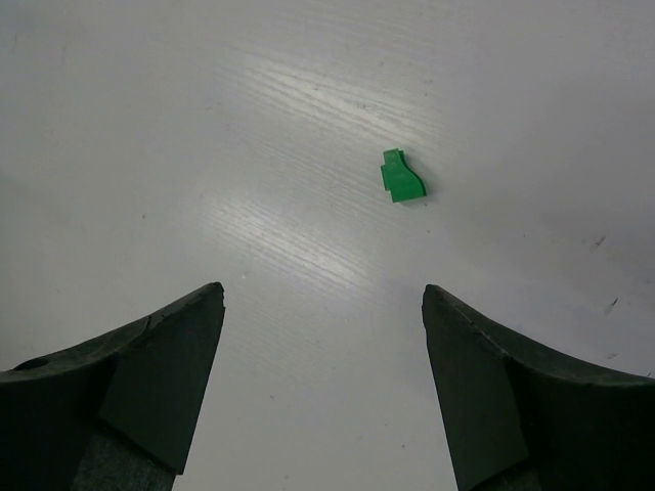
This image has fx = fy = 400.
to reach the tiny green brick do the jaws go right? Format: JSON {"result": true}
How far away along the pointing direction is the tiny green brick from the gripper fingertips in mm? Format: JSON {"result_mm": 102}
